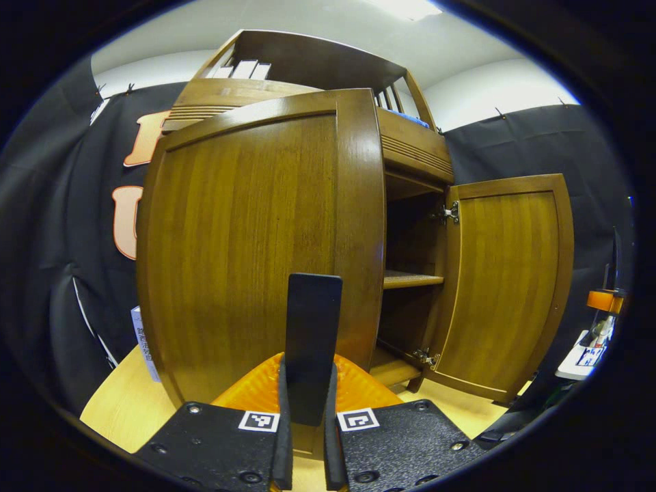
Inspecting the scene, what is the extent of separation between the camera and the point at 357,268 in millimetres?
158

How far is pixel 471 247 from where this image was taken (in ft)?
1.235

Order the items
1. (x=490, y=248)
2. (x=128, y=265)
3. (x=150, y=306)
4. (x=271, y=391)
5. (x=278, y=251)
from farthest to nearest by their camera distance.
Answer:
(x=128, y=265)
(x=490, y=248)
(x=150, y=306)
(x=278, y=251)
(x=271, y=391)

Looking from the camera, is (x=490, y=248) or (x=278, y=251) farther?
(x=490, y=248)

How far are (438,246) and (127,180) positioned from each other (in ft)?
3.424

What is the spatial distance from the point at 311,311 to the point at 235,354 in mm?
145

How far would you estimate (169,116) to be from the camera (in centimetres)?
19.7

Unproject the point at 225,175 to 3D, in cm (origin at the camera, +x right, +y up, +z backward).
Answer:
(-9.9, 7.9, -18.6)

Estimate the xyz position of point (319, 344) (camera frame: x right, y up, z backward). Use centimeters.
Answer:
(-0.3, -5.9, -10.6)

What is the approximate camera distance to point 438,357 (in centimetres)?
39.9

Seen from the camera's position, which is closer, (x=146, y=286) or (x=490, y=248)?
(x=146, y=286)

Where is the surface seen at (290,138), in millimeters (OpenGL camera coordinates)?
(-32, 112, -175)

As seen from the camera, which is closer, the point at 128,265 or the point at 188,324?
the point at 188,324

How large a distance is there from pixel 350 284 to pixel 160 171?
0.874ft

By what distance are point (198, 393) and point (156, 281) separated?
0.626 ft

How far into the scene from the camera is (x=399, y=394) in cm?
43.6

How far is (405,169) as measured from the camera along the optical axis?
36.0 cm

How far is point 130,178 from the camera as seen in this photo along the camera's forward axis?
0.536 m

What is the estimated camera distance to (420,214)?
0.493 meters

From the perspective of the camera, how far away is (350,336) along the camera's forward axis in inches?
6.07

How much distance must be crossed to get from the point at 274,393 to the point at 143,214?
268 mm

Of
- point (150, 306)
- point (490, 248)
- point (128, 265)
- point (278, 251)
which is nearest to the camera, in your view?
point (278, 251)

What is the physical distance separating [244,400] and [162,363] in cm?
25.2
